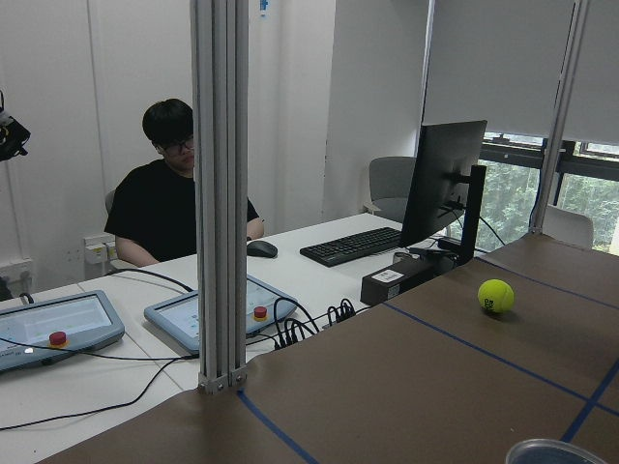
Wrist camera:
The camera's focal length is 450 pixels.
> Figure out whether the spot at pixel (62, 393) or the spot at pixel (355, 184) is nearer the camera.
Options: the spot at pixel (62, 393) | the spot at pixel (355, 184)
the spot at pixel (62, 393)
> Figure out whether the spot at pixel (162, 298) or the spot at pixel (296, 72) is nearer the camera.
Options: the spot at pixel (162, 298) | the spot at pixel (296, 72)
the spot at pixel (162, 298)
> Figure out whether the spot at pixel (87, 64) or the spot at pixel (235, 394) is nearer the camera.
Options: the spot at pixel (87, 64) | the spot at pixel (235, 394)
the spot at pixel (235, 394)
> How far is the spot at pixel (131, 63) from where the picture was taken?
Options: 225 cm | 106 cm | 50 cm | 478 cm
225 cm
> How far does the spot at pixel (162, 298) sit from the spot at pixel (296, 72)?
Options: 176 cm | 266 cm | 117 cm | 400 cm
176 cm
> How long would a straight line from the spot at pixel (62, 393) to the spot at pixel (235, 394) be?
Options: 11 cm | 24 cm | 35 cm | 17 cm
35 cm
